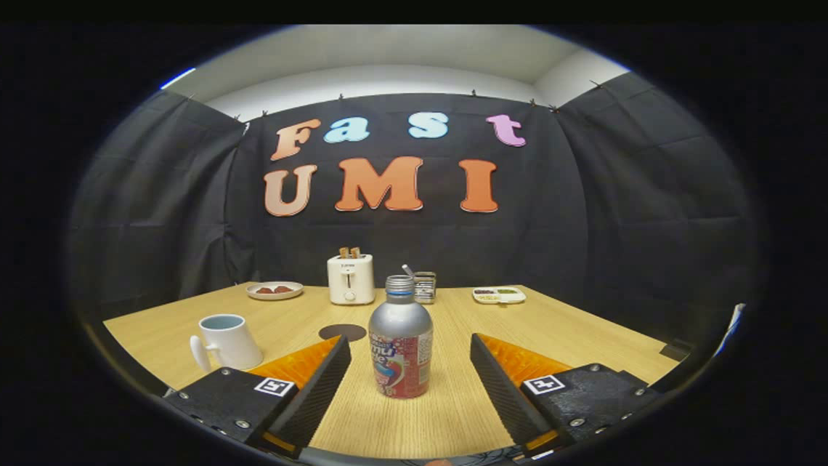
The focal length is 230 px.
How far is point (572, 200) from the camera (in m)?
0.78
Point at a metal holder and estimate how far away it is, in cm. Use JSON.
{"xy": [425, 286], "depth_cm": 71.4}
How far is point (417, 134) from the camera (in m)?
0.87
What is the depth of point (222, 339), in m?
0.22
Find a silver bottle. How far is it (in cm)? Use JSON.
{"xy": [400, 346], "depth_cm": 21.5}
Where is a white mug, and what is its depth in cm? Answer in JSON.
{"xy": [228, 342], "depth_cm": 22.4}
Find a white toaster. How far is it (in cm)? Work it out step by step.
Position in the image: (351, 279)
Edges: (329, 281), (373, 278)
Apparent size = √((373 − 329)² + (281 − 278)²) = 44 px
Physical size ≈ 13.3 cm
Distance = focal length × physical size / apparent size = 230 × 13.3 / 44 = 69.5 cm
